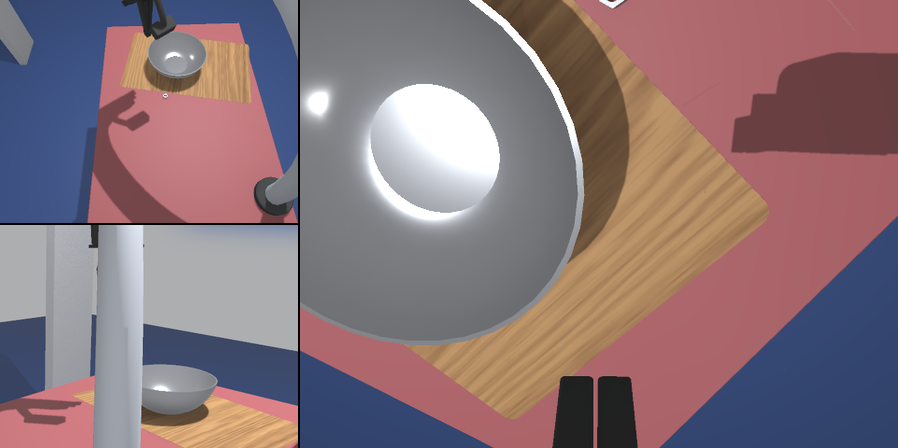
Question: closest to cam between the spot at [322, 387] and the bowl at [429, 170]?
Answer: bowl at [429, 170]

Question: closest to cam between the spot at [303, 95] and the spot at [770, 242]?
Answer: spot at [303, 95]

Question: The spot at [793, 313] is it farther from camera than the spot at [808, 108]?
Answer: Yes.

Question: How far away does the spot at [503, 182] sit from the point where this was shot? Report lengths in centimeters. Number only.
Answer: 27.0

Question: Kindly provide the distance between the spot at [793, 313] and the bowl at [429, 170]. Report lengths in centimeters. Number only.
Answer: 25.1

